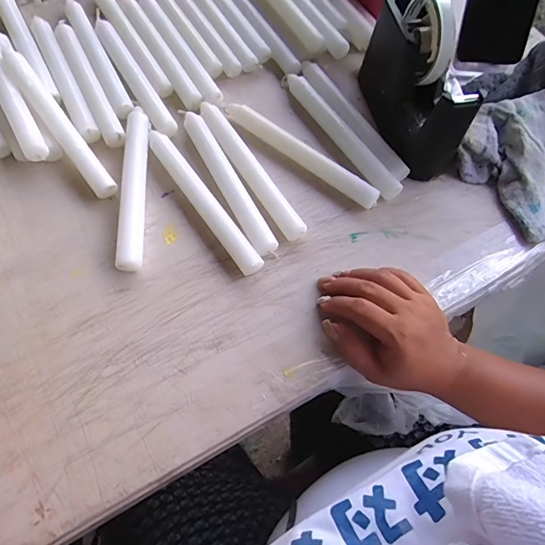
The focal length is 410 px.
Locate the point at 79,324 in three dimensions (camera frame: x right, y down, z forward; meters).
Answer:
(-0.165, 0.045, 0.353)

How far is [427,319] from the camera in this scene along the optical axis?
34.4 cm

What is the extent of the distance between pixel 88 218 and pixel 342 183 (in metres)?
0.258

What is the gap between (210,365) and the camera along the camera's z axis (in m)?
0.348

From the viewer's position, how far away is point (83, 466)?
310mm

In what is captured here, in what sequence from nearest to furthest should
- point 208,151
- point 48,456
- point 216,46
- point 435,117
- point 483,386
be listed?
point 48,456
point 483,386
point 435,117
point 208,151
point 216,46

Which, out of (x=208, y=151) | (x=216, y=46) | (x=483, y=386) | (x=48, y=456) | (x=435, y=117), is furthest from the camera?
(x=216, y=46)

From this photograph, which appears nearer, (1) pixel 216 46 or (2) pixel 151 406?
(2) pixel 151 406

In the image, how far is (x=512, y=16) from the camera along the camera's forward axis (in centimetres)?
45.4

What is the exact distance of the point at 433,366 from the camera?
1.123ft

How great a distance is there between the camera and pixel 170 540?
0.424 m

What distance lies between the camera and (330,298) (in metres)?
0.366

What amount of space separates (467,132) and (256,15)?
1.010ft

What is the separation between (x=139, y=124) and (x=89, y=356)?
0.811 ft

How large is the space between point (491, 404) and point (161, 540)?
35.0 cm

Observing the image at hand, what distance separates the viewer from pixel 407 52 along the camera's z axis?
406mm

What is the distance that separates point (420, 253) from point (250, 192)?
0.184 meters

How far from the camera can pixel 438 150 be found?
16.98 inches

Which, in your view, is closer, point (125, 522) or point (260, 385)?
point (260, 385)

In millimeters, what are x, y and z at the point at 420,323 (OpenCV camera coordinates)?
(122, 41, 336)

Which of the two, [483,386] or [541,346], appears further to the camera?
[541,346]

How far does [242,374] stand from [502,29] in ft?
1.605

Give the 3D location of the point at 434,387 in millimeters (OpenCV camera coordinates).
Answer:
(141, 100, 356)
